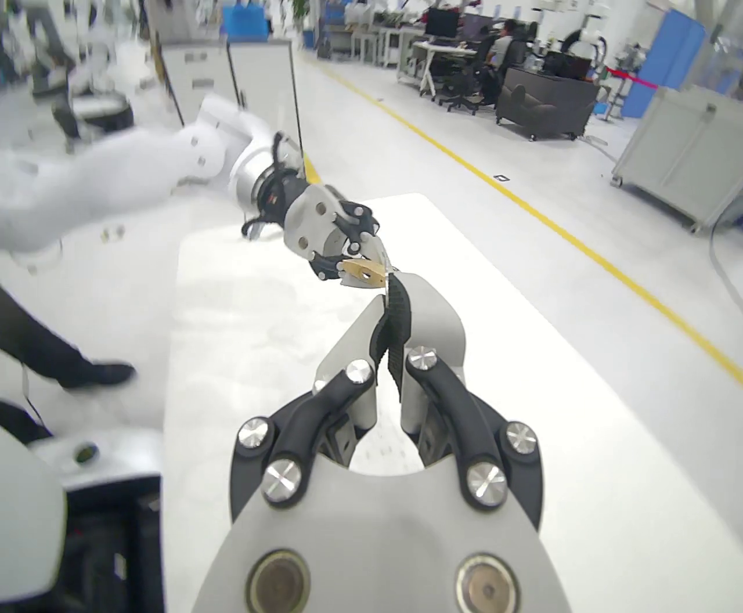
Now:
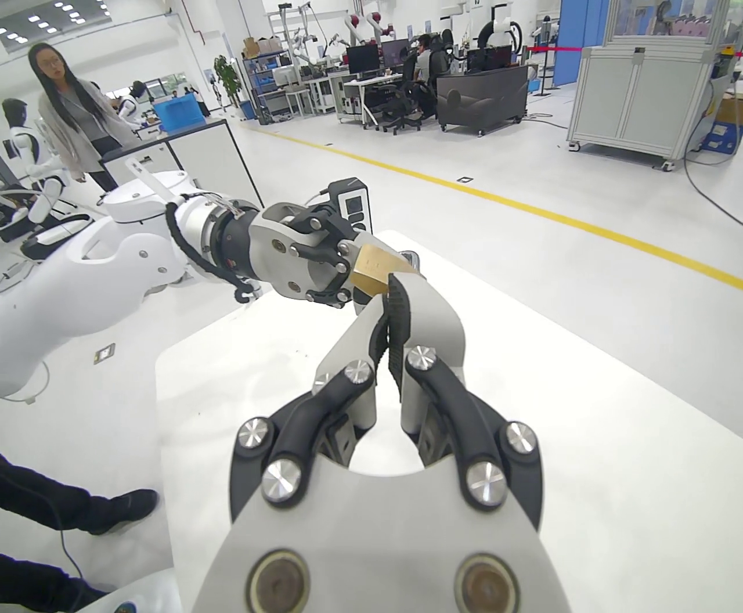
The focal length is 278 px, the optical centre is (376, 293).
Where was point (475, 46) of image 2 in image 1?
[556, 48]
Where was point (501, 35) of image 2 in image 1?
[586, 47]
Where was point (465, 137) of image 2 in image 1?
[516, 137]
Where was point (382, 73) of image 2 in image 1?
[456, 44]
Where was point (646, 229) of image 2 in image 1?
[652, 279]
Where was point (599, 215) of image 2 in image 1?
[614, 252]
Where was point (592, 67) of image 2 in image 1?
[661, 109]
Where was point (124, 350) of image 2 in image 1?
[131, 239]
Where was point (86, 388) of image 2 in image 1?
[87, 263]
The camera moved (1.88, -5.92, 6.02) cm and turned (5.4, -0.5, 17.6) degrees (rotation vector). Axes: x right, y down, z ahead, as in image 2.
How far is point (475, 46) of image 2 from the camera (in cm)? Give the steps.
In image 1: (556, 48)
Lens distortion: too large to triangulate
Depth by eye ≈ 333.5 cm
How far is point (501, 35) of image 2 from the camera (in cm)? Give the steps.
In image 1: (586, 47)
Lens distortion: too large to triangulate
Depth by eye ≈ 313.5 cm
